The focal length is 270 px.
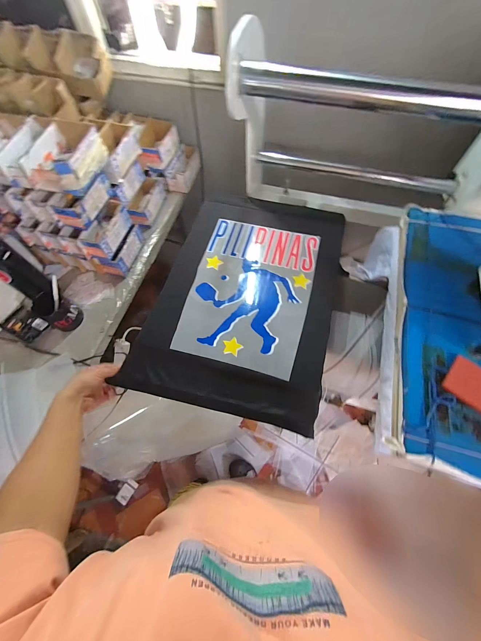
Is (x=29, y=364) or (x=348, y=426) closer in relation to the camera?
(x=29, y=364)

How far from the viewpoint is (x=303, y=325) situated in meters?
0.61

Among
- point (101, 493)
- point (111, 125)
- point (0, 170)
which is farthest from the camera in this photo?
point (101, 493)

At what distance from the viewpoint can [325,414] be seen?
1374mm

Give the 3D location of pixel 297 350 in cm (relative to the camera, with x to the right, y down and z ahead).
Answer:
(12.5, 6.5, 58.2)

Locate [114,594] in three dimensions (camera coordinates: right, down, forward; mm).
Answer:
(-94, 204, 200)

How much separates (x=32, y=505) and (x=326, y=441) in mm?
1272

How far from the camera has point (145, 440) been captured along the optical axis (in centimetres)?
96.1

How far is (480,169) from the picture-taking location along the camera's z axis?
64.1cm

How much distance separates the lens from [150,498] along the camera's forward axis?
48.94 inches

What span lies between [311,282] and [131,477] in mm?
1235

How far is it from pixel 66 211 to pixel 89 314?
0.921 feet

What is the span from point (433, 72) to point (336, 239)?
44.0 cm

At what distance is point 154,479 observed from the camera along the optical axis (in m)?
1.27

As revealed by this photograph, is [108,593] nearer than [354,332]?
Yes

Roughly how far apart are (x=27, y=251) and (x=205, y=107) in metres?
0.72

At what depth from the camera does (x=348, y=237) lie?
129.3cm

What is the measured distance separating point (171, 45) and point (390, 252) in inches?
52.39

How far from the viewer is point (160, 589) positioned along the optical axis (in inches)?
7.85

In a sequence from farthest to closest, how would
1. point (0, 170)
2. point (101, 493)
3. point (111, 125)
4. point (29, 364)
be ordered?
point (101, 493)
point (111, 125)
point (29, 364)
point (0, 170)

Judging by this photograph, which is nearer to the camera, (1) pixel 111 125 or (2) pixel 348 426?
(1) pixel 111 125

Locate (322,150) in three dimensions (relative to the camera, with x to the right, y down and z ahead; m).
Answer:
(0.252, -0.524, 0.824)

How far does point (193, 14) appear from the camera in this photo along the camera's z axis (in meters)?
1.14
